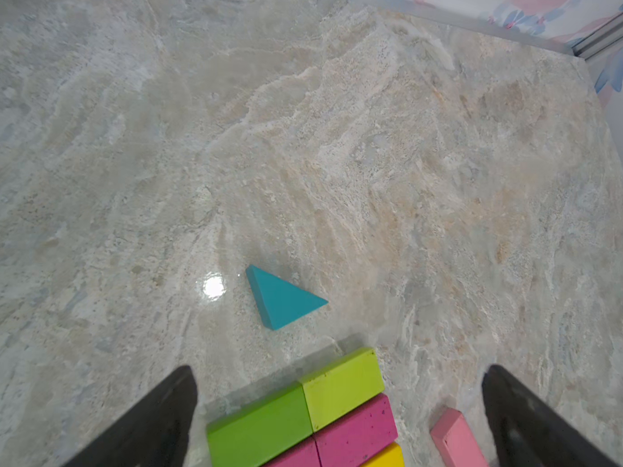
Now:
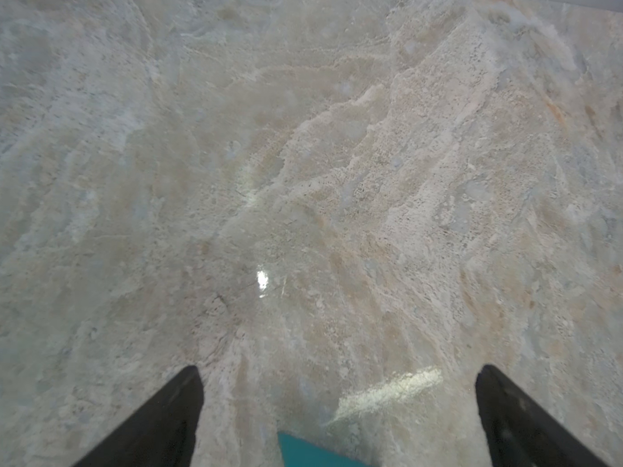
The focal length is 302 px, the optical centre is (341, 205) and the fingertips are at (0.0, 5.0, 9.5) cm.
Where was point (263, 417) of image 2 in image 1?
[236, 261]
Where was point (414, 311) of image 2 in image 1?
[336, 210]
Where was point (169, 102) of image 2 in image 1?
[170, 63]
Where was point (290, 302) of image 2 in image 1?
[253, 196]
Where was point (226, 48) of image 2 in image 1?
[208, 32]
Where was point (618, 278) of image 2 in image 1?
[478, 206]
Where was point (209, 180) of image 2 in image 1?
[198, 115]
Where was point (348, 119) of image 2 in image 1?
[292, 86]
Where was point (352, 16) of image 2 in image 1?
[295, 20]
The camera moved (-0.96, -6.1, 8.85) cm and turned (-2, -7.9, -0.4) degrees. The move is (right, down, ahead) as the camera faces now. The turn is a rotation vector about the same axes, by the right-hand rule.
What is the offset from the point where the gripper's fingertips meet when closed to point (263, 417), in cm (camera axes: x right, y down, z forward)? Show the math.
Match in image 1: (236, 261)
Lens distortion: small
With the camera's turn undone = (236, 261) rotated by (2, 7.9, 0.4) degrees = (281, 248)
Parallax in y = 248 - 417 = -169 px
Pixels from centre = 248 - 205 = 43 px
Depth = (focal length × move down - pixels from centre × move ahead) / parallax = (302 × (-6.1) - 43 × 8.85) / (-169) = (-1842.2 - 380.55) / (-169) = -2222.75 / (-169) = 13.2 cm
Right of the camera ≈ -3.4 cm
Down from the camera ≈ 8.7 cm
Offset = (right, down, depth) - fingertips = (-3.4, 8.7, 13.2) - (0.0, 5.0, 9.5) = (-3.4, 3.7, 3.7) cm
Would closing now pinch that exact spot? no
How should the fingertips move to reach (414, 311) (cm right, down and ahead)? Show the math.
Match in image 1: (336, 210)
Lens distortion: small
With the camera's turn undone = (336, 210) rotated by (2, 7.9, 0.4) degrees = (378, 200)
Parallax in y = 200 - 311 = -111 px
Pixels from centre = 200 - 205 = -5 px
Depth = (focal length × move down - pixels from centre × move ahead) / parallax = (302 × (-6.1) - (-5) × 8.85) / (-111) = (-1842.2 - (-44.25)) / (-111) = -1797.95 / (-111) = 16.2 cm
Right of the camera ≈ 3.9 cm
Down from the camera ≈ 5.3 cm
Offset = (right, down, depth) - fingertips = (3.9, 5.3, 16.2) - (0.0, 5.0, 9.5) = (3.9, 0.3, 6.7) cm
Would closing now pinch that exact spot? no
